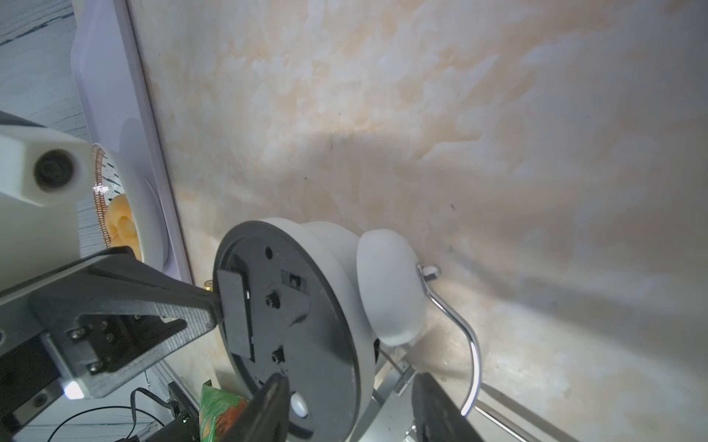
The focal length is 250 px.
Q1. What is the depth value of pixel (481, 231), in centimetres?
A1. The depth is 11.1 centimetres.

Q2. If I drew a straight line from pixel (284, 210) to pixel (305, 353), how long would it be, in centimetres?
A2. Roughly 10.4 centimetres in a straight line.

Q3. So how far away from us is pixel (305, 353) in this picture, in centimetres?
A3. Its depth is about 11.8 centimetres.

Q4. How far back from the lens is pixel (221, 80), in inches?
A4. It's 8.0 inches away.

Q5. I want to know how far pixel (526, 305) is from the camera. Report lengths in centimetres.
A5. Close to 10.6 centimetres.

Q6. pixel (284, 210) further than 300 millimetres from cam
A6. no

